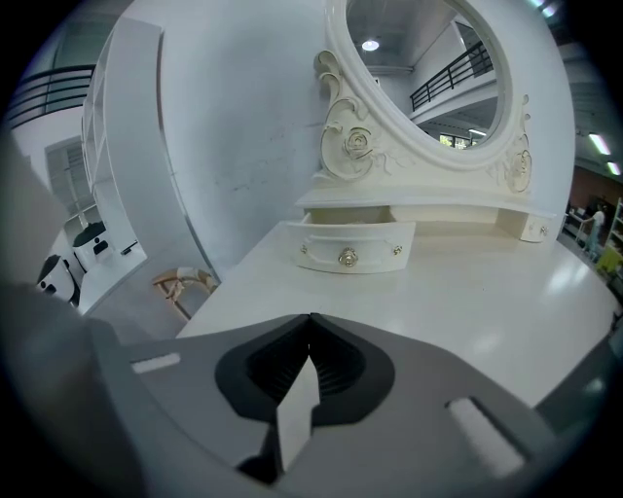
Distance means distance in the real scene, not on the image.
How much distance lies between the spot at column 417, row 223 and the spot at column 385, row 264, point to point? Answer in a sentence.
The real-world distance between the spot at column 417, row 223 and the spot at column 385, row 264 is approximately 9 in.
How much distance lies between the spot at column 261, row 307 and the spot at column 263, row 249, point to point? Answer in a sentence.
The real-world distance between the spot at column 261, row 307 and the spot at column 263, row 249 is approximately 6 in.
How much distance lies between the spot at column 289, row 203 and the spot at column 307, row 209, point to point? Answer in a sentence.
The real-world distance between the spot at column 289, row 203 and the spot at column 307, row 209 is approximately 8 in.
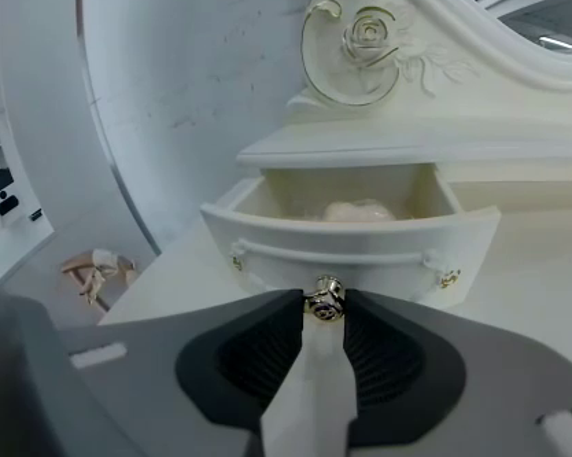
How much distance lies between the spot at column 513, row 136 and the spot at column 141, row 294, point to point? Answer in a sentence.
The real-world distance between the spot at column 513, row 136 and the spot at column 141, row 294 is approximately 15 in.
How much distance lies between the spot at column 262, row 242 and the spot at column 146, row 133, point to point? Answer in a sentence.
The real-world distance between the spot at column 262, row 242 and the spot at column 146, row 133 is approximately 21 in.
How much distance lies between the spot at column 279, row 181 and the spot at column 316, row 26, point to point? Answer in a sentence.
The real-world distance between the spot at column 279, row 181 and the spot at column 316, row 26 is approximately 8 in.
